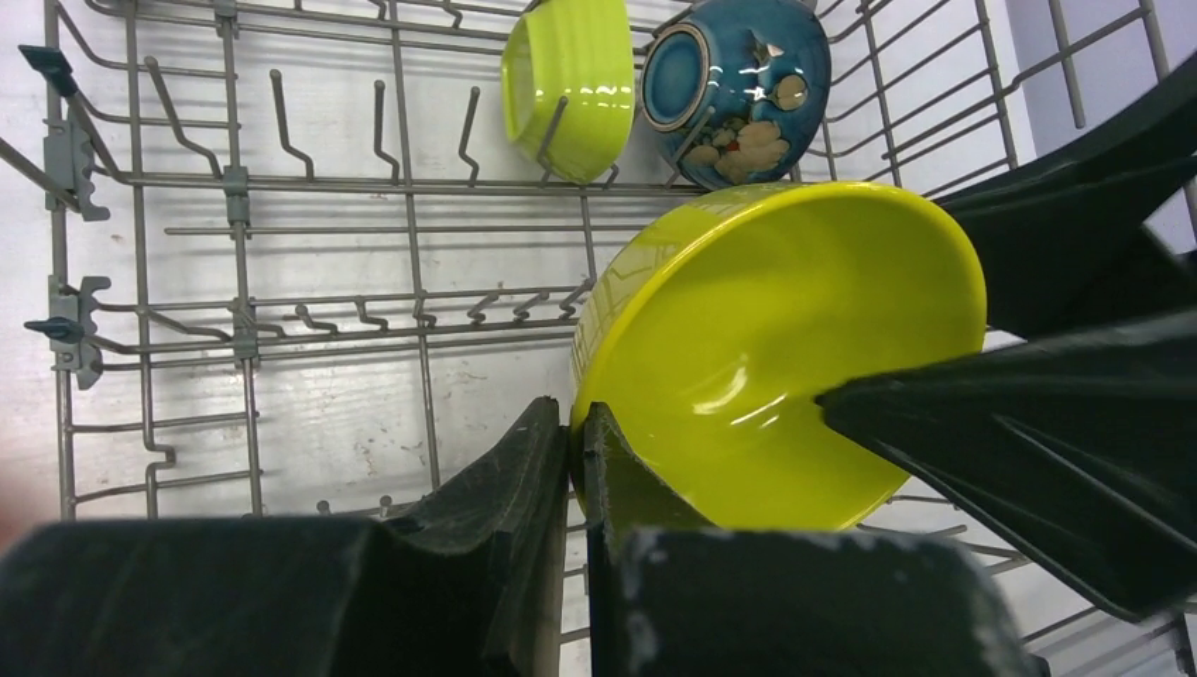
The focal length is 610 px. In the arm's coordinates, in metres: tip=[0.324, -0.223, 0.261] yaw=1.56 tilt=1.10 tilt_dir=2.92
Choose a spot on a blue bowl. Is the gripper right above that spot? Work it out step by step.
Blue bowl: at (737, 64)
Spot straight below the gripper: (433, 436)
Offset right in the image ≈ 0.132 m
Offset up in the image ≈ 0.201 m
Image right, in the arm's axes = (cos(yaw), sin(yaw)) = (cos(1.56), sin(1.56)) = (0.011, 1.000)
Image up, in the arm's axes = (-sin(yaw), cos(yaw)) = (-1.000, 0.011)
Move = offset right × image right + offset up × image up = 0.132 × (0.011, 1.000) + 0.201 × (-1.000, 0.011) = (-0.200, 0.134) m
Target = tip + move = (0.324, -0.223) + (-0.200, 0.134) = (0.124, -0.089) m
Distance to move = √((-0.200)² + 0.134²) = 0.241 m
Lined up (within 0.02 m)? 0.241 ≥ 0.02, so no
